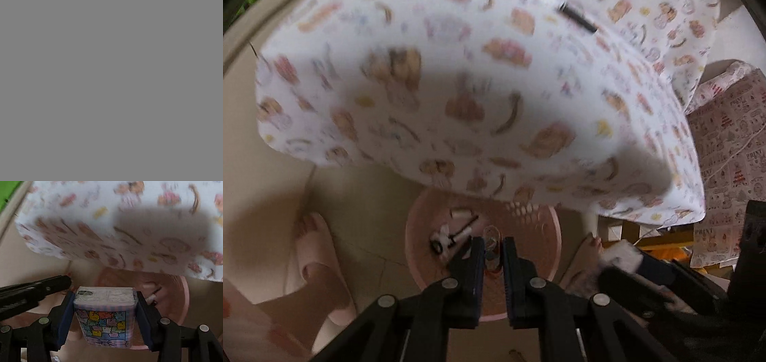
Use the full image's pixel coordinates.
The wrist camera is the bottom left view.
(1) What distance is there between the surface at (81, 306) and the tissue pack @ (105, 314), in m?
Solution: ~0.021m
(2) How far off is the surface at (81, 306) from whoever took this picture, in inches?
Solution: ~4.2in
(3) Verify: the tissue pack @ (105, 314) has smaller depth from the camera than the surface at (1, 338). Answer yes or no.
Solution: no
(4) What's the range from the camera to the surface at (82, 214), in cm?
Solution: ~15.4cm
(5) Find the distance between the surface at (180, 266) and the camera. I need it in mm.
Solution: ~181mm
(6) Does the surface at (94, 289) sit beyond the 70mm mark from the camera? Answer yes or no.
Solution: yes
